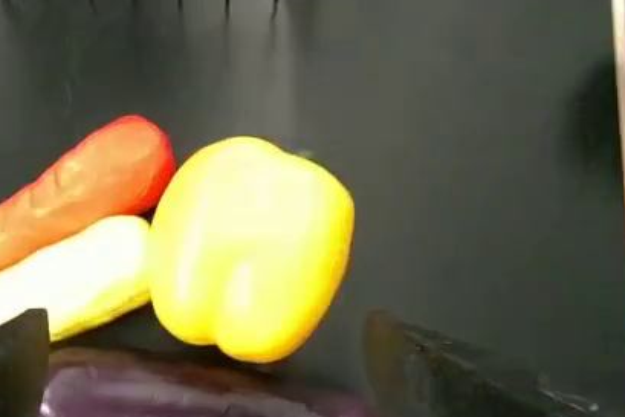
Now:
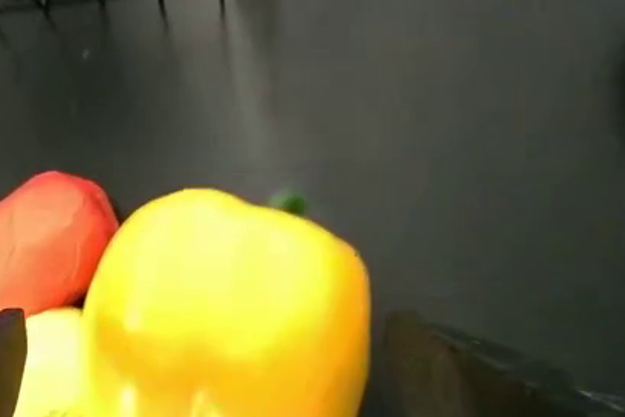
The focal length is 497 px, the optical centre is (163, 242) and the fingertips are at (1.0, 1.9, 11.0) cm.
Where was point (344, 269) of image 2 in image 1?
[341, 196]
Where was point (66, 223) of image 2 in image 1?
[143, 154]
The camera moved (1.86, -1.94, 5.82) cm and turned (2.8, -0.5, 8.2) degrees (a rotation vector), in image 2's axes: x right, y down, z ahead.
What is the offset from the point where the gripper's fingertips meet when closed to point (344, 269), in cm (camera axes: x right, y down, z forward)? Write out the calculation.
In image 1: (341, 196)
Lens distortion: small
Corrected for the turn = (341, 196) rotated by (-2.8, 0.5, -8.2) degrees = (338, 195)
Disparity in y = 195 − 269 = -74 px
Pixels from centre = 195 − 242 = -47 px
Depth = (focal length × move down − pixels from centre × move ahead) ÷ disparity = (497 × (-1.94) − (-47) × 5.82) ÷ (-74) = (-964.18 − (-273.54)) ÷ (-74) = -690.64 ÷ (-74) = 9.3 cm
Right of the camera = (x − centre x) × depth ÷ focal length = (344 − 163) × 9.3 ÷ 497 = 3.4 cm
Down from the camera = (y − centre y) × depth ÷ focal length = (269 − 242) × 9.3 ÷ 497 = 0.5 cm
From the fingertips = (right, down, depth) − fingertips = (3.4, 0.5, 9.3) − (1.0, 1.9, 11.0) = (2.4, -1.4, -1.7) cm
Between the fingers? no
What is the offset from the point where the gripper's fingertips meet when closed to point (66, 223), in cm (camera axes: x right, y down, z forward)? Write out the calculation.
In image 1: (143, 154)
Lens distortion: small
Corrected for the turn = (143, 154) rotated by (-2.8, 0.5, -8.2) degrees = (137, 182)
Disparity in x = 137 − 66 = 71 px
Pixels from centre = 137 − 163 = -26 px
Depth = (focal length × move right − pixels from centre × move ahead) ÷ disparity = (497 × 1.86 − (-26) × 5.82) ÷ 71 = (924.42 − (-151.32)) ÷ 71 = 1075.74 ÷ 71 = 15.2 cm
Right of the camera = (x − centre x) × depth ÷ focal length = (66 − 163) × 15.2 ÷ 497 = -3.0 cm
Down from the camera = (y − centre y) × depth ÷ focal length = (223 − 242) × 15.2 ÷ 497 = -0.6 cm
From the fingertips = (right, down, depth) − fingertips = (-3.0, -0.6, 15.2) − (1.0, 1.9, 11.0) = (-4.0, -2.5, 4.2) cm
Between the fingers? no
